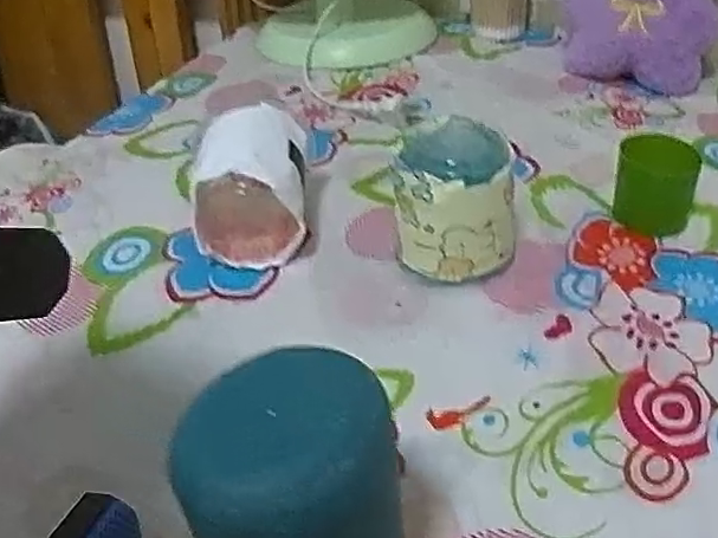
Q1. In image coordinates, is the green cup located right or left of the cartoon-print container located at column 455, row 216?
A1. right

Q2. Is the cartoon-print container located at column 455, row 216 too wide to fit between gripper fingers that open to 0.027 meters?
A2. yes

